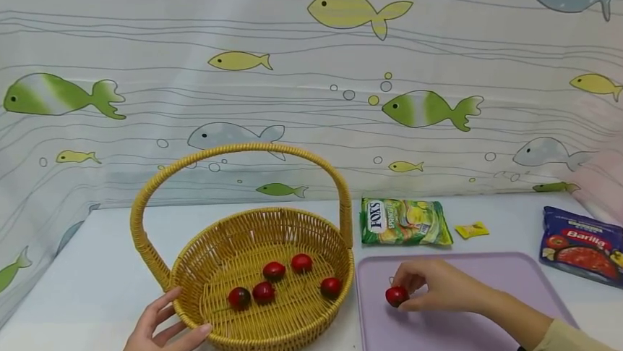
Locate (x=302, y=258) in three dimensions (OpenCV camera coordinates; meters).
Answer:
(-0.014, 0.149, 0.538)

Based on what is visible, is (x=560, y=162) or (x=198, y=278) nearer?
(x=198, y=278)

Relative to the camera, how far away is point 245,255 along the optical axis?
0.576 meters

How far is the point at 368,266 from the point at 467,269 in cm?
16.6

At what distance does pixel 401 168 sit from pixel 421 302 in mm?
299

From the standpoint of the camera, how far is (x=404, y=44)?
52.6 cm

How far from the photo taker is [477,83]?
0.553 metres

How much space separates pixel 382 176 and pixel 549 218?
0.334 meters

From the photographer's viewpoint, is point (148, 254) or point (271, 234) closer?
point (148, 254)

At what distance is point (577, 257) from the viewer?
520 mm

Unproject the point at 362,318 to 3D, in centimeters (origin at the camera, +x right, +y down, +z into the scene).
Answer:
(7.4, 22.9, 46.9)

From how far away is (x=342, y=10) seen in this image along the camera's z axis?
1.644 ft

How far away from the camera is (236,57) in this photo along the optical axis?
530mm

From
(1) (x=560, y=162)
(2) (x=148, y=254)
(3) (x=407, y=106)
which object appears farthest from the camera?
(1) (x=560, y=162)

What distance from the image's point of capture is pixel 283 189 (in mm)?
683

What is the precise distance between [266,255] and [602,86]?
0.637 meters

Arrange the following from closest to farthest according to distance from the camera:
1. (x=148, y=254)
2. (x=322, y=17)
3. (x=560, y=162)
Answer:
(x=148, y=254)
(x=322, y=17)
(x=560, y=162)

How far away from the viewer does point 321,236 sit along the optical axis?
0.555 meters

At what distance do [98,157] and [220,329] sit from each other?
15.53 inches

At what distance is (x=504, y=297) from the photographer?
0.366m

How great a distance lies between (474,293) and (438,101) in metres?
0.353

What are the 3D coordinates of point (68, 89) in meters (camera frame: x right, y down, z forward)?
(-0.368, -0.143, 0.558)

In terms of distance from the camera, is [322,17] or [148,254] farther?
[322,17]
